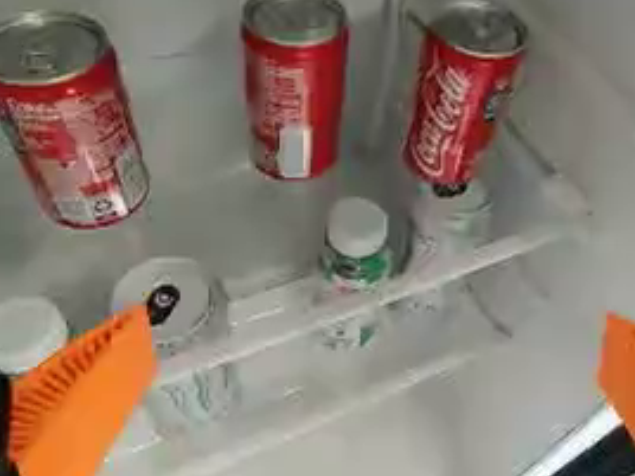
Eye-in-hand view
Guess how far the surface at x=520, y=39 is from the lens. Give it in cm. About 29.0 cm.
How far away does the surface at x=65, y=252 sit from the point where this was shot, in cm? About 50.3 cm.
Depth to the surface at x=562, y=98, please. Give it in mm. About 334 mm.
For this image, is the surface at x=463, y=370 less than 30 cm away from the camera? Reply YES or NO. NO.
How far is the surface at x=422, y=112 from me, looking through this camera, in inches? About 12.8 in.
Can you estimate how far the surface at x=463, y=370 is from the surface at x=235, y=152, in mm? About 314 mm.
